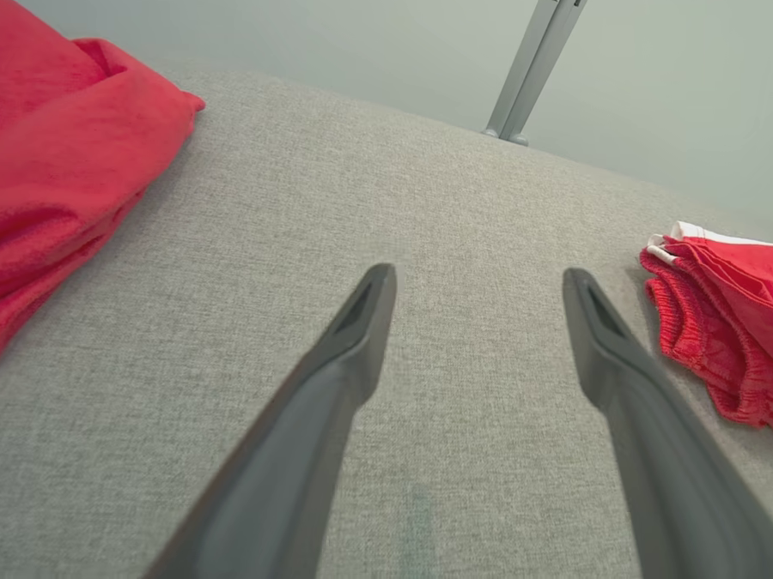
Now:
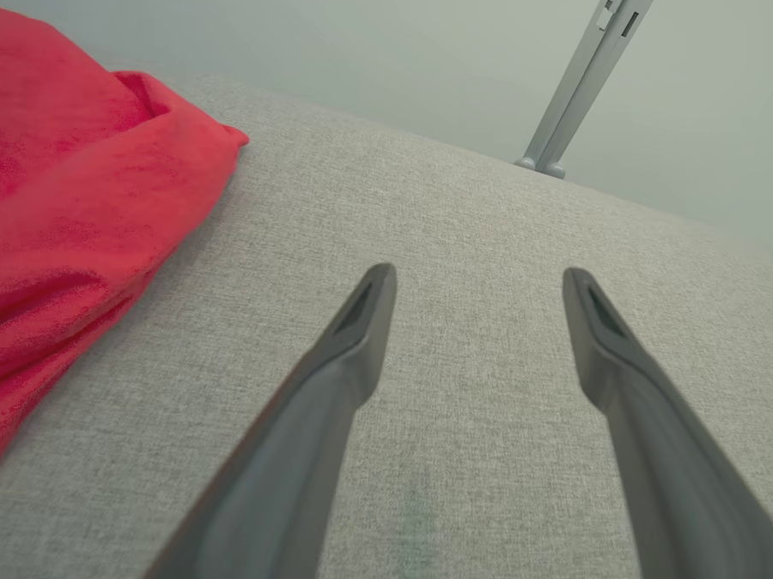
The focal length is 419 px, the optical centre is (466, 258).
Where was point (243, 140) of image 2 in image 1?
[200, 104]
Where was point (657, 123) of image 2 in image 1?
[613, 92]
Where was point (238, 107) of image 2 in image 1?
[194, 76]
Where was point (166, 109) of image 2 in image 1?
[123, 68]
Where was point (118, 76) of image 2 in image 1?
[77, 43]
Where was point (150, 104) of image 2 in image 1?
[108, 66]
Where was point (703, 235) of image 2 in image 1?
[648, 190]
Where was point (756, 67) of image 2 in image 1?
[704, 33]
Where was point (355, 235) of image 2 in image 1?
[310, 187]
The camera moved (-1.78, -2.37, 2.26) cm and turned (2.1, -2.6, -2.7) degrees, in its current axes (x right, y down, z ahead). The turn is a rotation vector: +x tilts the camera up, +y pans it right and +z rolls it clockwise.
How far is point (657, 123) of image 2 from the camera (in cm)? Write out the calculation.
Same point in image 1: (613, 92)
Lens distortion: small
Without the rotation = (613, 92) rotated by (-2.1, 2.6, 2.7) degrees = (640, 114)
Parallax in x = 640 - 657 = -17 px
Pixels from centre = 640 - 466 = 174 px
Depth = (focal length * move right - pixels from centre * move ahead) / parallax = (419 * (-1.78) - 174 * 2.26) / (-17) = (-745.82 - 393.24) / (-17) = -1139.06 / (-17) = 67.0 cm
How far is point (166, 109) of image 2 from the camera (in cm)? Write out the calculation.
Same point in image 1: (123, 68)
Lens distortion: too large to triangulate
Estimated depth: about 16.8 cm
